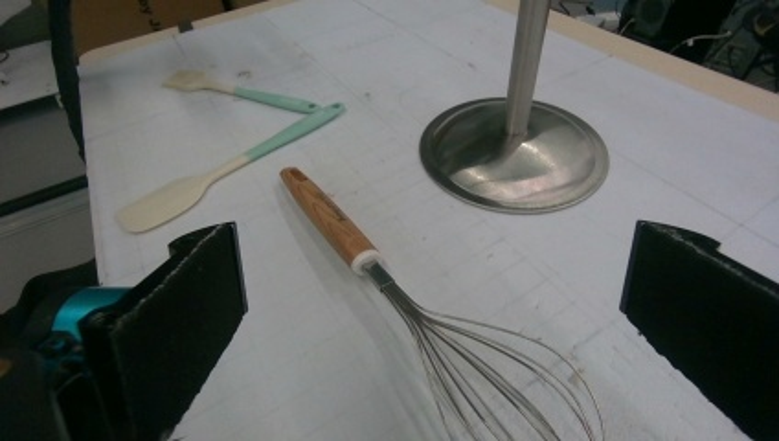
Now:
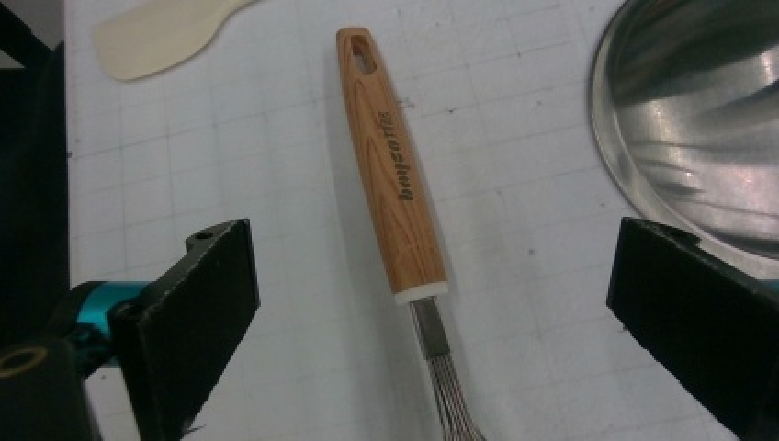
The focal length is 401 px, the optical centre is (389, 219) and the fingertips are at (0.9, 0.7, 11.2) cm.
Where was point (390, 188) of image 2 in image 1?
[332, 218]
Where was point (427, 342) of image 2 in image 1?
[376, 278]
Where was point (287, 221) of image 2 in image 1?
[271, 270]
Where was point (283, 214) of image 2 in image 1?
[267, 267]
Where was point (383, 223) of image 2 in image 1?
[333, 234]
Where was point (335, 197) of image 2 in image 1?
[299, 249]
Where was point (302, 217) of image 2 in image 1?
[280, 265]
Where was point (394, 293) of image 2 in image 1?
[349, 264]
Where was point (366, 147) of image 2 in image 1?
[313, 208]
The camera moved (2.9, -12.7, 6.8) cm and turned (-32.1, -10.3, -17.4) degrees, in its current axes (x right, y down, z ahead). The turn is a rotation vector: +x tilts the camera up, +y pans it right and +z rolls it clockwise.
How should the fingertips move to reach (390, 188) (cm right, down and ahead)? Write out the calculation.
Match in image 1: (332, 218)
Lens distortion: small
With the camera's turn undone = (332, 218) rotated by (32.1, 10.3, 17.4) degrees = (444, -39)
Disparity in y = -39 - 188 = -227 px
Pixels from centre = -39 - 219 = -258 px
Depth = (focal length · move down - pixels from centre · move ahead) / disparity = (401 · (-12.7) - (-258) · 6.8) / (-227) = (-5092.7 - (-1754.4)) / (-227) = -3338.3 / (-227) = 14.7 cm
Right of the camera = (x - centre x) · depth / focal length = (390 - 389) · 14.7 / 401 = 0.0 cm
Down from the camera = (y - centre y) · depth / focal length = (188 - 219) · 14.7 / 401 = -1.1 cm
Offset = (right, down, depth) - fingertips = (0.0, -1.1, 14.7) - (0.9, 0.7, 11.2) = (-0.9, -1.8, 3.5) cm
Between the fingers? no
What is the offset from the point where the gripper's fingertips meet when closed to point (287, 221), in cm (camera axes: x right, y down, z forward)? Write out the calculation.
Match in image 1: (271, 270)
Lens distortion: small
With the camera's turn undone = (271, 270) rotated by (32.1, 10.3, 17.4) degrees = (364, 8)
Disparity in y = 8 - 221 = -213 px
Pixels from centre = 8 - 219 = -211 px
Depth = (focal length · move down - pixels from centre · move ahead) / disparity = (401 · (-12.7) - (-211) · 6.8) / (-213) = (-5092.7 - (-1434.8)) / (-213) = -3657.9 / (-213) = 17.2 cm
Right of the camera = (x - centre x) · depth / focal length = (287 - 389) · 17.2 / 401 = -4.4 cm
Down from the camera = (y - centre y) · depth / focal length = (221 - 219) · 17.2 / 401 = 0.1 cm
Offset = (right, down, depth) - fingertips = (-4.4, 0.1, 17.2) - (0.9, 0.7, 11.2) = (-5.3, -0.6, 6.0) cm
Between the fingers? no
